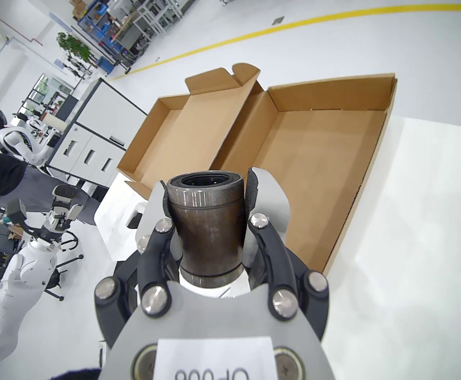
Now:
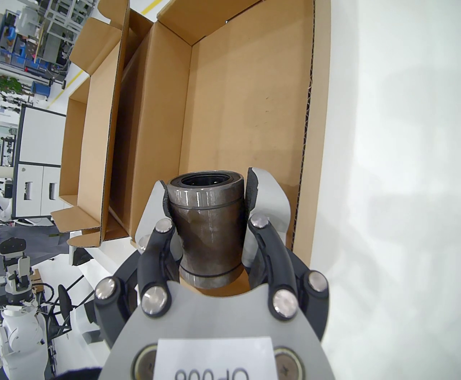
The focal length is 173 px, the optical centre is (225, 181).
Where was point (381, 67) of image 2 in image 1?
[400, 182]
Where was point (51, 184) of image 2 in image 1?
[91, 151]
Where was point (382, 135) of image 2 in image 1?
[389, 220]
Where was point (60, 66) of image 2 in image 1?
[131, 54]
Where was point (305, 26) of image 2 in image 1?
[362, 138]
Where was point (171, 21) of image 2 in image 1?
[275, 94]
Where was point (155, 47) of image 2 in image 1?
[259, 107]
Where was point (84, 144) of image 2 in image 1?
[168, 142]
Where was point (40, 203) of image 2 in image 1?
[74, 162]
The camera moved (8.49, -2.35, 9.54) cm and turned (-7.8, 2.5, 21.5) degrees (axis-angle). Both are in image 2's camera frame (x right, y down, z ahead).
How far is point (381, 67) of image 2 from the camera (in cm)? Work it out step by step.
Same point in image 1: (400, 182)
Lens distortion: too large to triangulate
Estimated depth ~ 12.6 cm
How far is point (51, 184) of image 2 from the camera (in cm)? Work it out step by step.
Same point in image 1: (91, 151)
Lens distortion: too large to triangulate
Estimated depth ~ 115.3 cm
